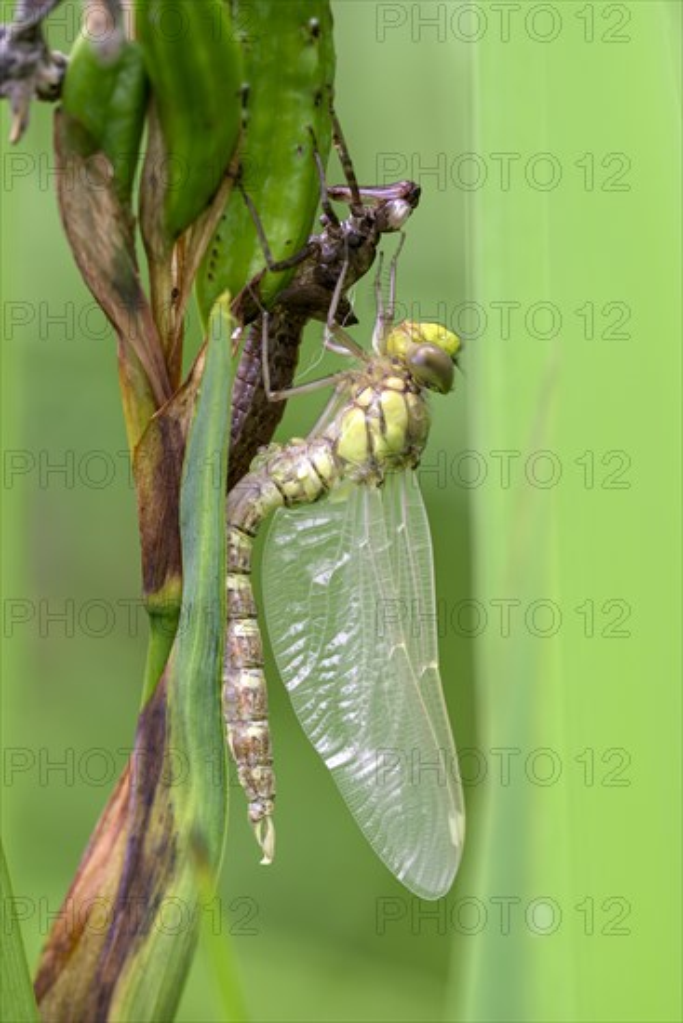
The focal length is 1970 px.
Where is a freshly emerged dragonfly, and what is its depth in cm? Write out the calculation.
Position in the image: (352, 605)
Edges: (391, 276), (414, 890)
Span in the image = √((414 - 391)² + (890 - 276)²) = 614 px
True span ≈ 6.8 cm
Depth = focal length × true span / span in the image = 1970 × 6.8 / 614 = 21.8 cm
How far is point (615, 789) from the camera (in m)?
0.163
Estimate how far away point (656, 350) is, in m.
0.170
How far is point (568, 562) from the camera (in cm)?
16.5
